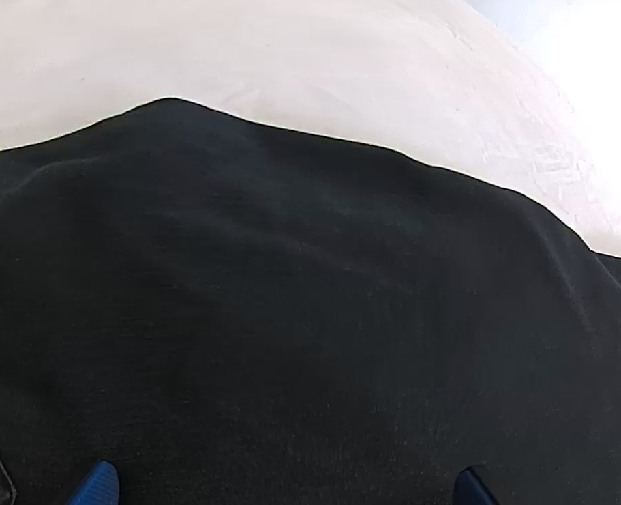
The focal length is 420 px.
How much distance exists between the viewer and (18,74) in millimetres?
186

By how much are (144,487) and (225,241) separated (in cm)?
7.9

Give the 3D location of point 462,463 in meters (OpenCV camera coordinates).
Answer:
(0.050, 0.064, 0.115)

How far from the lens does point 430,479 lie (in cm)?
10.9

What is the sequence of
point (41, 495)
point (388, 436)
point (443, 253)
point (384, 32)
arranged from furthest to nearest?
point (384, 32), point (443, 253), point (388, 436), point (41, 495)

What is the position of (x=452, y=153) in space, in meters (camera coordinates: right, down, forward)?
(0.090, -0.066, 0.254)

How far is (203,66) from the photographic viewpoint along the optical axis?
229 millimetres

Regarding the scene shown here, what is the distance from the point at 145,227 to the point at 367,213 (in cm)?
8.2

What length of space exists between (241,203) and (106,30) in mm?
201

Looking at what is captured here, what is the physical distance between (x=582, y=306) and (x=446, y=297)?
0.087 metres

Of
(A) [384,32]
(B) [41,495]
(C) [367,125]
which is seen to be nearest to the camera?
(B) [41,495]

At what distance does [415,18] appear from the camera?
1.455ft

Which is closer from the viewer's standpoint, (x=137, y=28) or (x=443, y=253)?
(x=443, y=253)

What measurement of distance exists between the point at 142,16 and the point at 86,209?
0.214 meters

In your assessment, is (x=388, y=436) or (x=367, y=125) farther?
(x=367, y=125)

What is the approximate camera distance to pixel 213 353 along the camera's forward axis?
113 millimetres

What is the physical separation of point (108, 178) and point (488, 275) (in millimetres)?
151

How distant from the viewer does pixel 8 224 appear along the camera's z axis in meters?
0.114

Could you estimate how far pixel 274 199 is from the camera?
0.152 metres

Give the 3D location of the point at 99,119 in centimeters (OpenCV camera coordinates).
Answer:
(-9.9, -6.9, 17.8)

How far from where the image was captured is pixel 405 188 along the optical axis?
178 millimetres

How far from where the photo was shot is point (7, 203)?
11.8cm

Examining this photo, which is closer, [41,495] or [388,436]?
[41,495]
